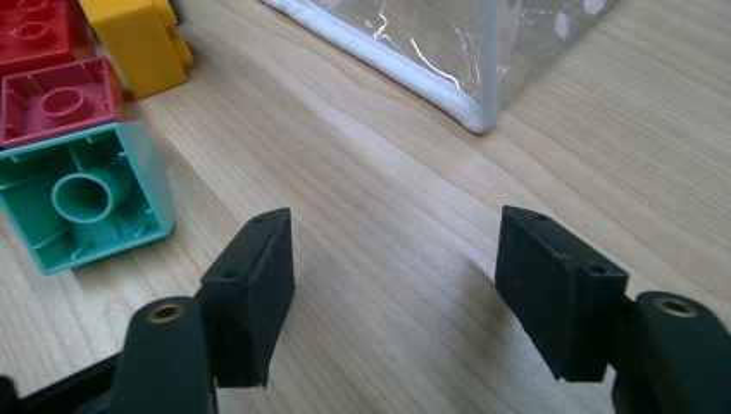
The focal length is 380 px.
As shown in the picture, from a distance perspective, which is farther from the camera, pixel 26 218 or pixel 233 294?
pixel 26 218

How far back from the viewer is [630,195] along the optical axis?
0.416 ft

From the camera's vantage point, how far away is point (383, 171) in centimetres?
12.8

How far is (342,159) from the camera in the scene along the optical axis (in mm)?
130

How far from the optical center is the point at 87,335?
98 mm

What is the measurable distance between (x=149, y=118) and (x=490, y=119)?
0.407 ft

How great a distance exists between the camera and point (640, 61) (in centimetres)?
16.3

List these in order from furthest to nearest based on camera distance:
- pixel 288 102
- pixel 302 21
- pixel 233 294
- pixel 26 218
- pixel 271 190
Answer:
pixel 302 21 > pixel 288 102 > pixel 271 190 > pixel 26 218 > pixel 233 294

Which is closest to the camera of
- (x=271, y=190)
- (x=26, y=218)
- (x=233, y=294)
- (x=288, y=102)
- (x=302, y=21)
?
(x=233, y=294)

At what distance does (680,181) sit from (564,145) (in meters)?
0.040

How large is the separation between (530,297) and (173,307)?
0.069 metres

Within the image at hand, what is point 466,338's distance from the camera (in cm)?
10.1

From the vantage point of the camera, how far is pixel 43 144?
89mm

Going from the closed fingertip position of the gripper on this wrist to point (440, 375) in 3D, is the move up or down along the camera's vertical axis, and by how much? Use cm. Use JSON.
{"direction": "down", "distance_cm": 3.7}

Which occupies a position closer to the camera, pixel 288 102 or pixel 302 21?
pixel 288 102

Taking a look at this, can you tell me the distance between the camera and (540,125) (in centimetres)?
14.2

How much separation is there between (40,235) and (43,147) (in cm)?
2.3

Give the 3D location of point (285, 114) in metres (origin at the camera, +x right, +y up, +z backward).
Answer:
(-0.030, 0.034, -0.140)

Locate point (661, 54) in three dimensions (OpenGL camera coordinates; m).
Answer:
(0.132, 0.068, -0.166)

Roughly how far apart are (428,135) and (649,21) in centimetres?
13.5

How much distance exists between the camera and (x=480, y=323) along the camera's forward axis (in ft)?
0.340

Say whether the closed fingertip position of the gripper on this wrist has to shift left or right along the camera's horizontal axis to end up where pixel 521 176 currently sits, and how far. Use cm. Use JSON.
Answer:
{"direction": "right", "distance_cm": 4.5}

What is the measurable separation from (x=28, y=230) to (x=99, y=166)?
22 mm

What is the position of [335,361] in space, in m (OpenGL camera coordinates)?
(-0.008, -0.040, -0.097)

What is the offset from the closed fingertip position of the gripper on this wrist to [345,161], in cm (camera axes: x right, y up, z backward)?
(-1.5, 2.2, -1.7)

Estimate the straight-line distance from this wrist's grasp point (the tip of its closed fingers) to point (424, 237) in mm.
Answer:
11
